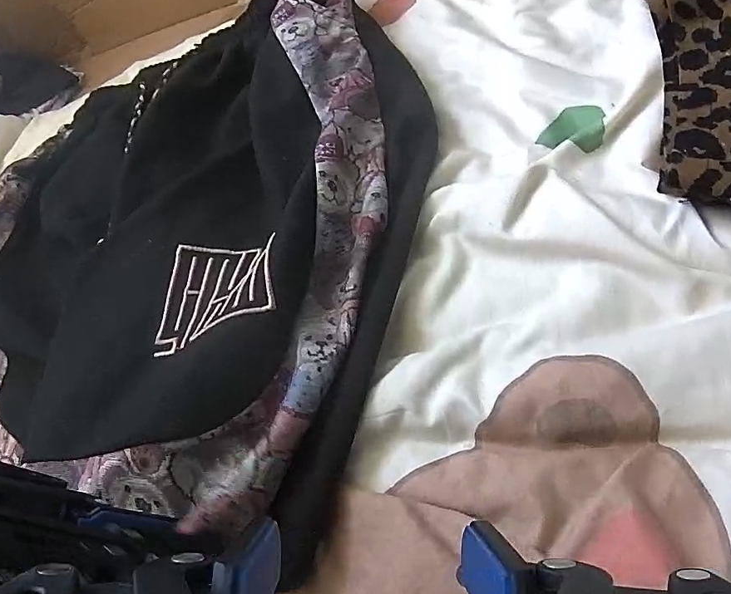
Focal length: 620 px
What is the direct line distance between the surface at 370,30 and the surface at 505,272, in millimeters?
About 250 mm, straight-line.
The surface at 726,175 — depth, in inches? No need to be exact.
I'd say 10 in.
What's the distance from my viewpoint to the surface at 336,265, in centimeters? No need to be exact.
It's about 33 cm away.
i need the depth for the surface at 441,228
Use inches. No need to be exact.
The depth is 13 in.
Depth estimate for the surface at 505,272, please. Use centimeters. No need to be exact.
Close to 30 cm.
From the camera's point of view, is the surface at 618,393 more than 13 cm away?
Yes.
